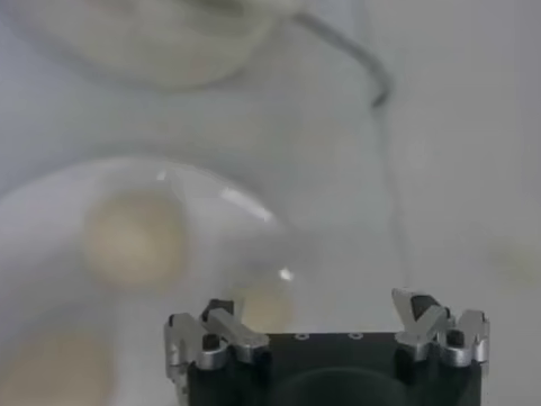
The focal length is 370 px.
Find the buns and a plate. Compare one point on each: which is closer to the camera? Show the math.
Buns: pixel (135, 238), depth ≈ 32.0 cm
Plate: pixel (7, 226), depth ≈ 26.6 cm
Compare the depths: 26.6 < 32.0
Answer: plate
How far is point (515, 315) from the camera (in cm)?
39.5
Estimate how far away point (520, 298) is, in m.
0.390
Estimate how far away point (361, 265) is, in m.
0.466
